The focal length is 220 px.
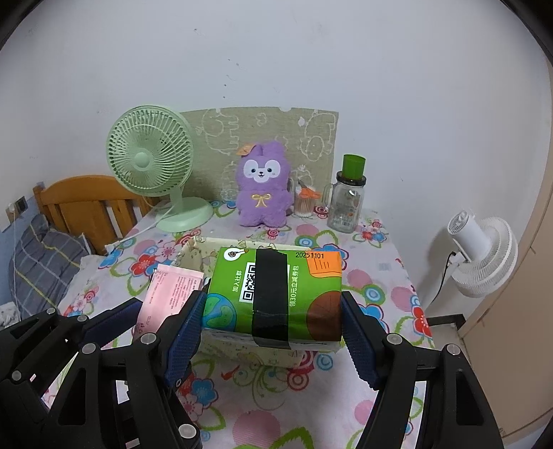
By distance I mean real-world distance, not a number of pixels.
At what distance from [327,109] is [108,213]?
2.970 ft

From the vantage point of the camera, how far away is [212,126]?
558mm

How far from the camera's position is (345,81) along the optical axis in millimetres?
463

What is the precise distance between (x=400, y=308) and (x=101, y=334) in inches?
16.60

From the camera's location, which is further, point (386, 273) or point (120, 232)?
point (120, 232)

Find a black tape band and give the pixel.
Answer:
(273, 293)

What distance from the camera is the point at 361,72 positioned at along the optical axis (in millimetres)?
442

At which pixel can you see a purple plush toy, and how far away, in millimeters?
[262, 186], 519 millimeters

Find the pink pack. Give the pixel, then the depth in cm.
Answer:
[169,289], 13.4 cm

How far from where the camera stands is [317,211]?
2.044 feet

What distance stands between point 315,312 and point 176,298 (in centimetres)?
9.2

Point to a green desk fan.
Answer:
[152,164]

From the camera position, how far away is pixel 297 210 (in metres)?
0.595

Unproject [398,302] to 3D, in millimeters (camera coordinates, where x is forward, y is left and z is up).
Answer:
(347, -229, -142)

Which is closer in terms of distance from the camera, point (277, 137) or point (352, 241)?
point (352, 241)

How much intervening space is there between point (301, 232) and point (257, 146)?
25.1 cm

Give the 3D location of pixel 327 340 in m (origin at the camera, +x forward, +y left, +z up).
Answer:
(0.091, -0.024, -0.054)

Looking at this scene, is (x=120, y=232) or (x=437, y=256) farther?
(x=120, y=232)

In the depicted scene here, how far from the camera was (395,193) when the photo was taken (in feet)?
2.000

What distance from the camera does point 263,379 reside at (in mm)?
239

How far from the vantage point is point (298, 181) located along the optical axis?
606 mm

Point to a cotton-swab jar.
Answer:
(305, 204)

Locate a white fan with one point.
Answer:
[484, 250]
